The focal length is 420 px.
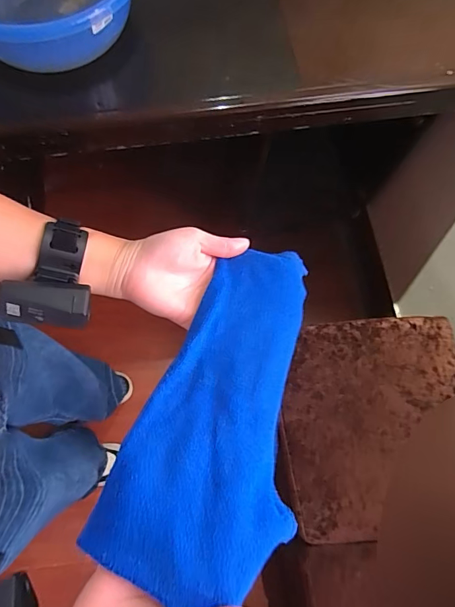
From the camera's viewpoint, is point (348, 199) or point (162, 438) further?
point (348, 199)

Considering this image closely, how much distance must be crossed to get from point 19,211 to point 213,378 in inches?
8.30

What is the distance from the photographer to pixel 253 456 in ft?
1.03

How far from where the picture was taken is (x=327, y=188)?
4.544ft

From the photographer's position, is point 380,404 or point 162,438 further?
point 380,404

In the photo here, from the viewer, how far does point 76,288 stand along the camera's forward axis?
1.037ft

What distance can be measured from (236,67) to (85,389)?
38.91 inches

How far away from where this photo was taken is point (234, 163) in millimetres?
1412

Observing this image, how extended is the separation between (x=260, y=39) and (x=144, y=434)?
3.778 feet

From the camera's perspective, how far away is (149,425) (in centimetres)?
29.7

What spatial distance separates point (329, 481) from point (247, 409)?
0.62 meters

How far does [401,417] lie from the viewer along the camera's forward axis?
3.031 ft

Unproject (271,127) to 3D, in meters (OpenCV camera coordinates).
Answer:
(0.062, -0.288, 0.679)

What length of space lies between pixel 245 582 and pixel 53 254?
0.888ft

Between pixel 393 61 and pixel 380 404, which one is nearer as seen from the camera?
pixel 393 61

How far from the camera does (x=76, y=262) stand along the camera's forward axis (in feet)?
1.08

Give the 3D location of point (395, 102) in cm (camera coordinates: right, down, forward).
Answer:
(26.2, -32.7, 70.2)

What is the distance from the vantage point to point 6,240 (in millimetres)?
313

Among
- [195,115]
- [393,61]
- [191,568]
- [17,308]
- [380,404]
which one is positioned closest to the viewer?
[191,568]

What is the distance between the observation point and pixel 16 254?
1.041ft

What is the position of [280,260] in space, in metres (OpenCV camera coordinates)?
(0.044, -0.041, 0.394)

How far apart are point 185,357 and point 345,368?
2.227 ft

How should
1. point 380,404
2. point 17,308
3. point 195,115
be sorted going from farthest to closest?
point 380,404, point 195,115, point 17,308
